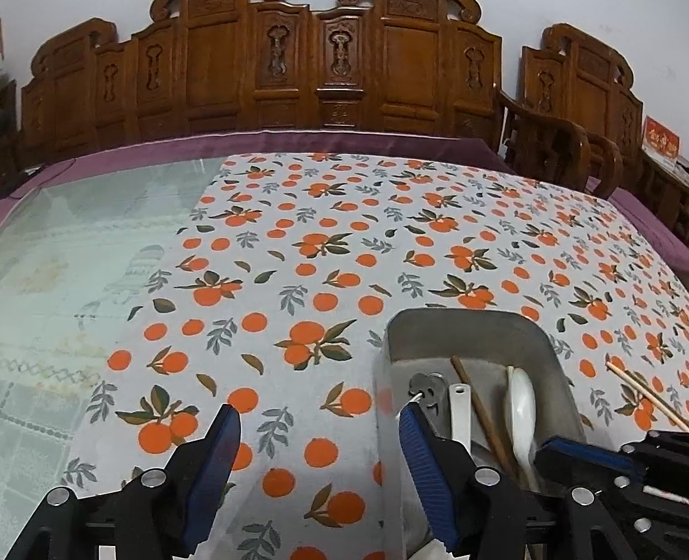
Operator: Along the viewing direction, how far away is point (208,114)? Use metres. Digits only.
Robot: 1.10
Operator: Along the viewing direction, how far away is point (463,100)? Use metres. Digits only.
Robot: 1.10
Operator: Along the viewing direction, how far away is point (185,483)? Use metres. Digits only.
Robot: 0.07
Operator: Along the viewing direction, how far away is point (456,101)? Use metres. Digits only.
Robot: 1.10
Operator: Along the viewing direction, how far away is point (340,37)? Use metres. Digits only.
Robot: 1.01
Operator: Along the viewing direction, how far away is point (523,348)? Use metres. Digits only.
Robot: 0.23
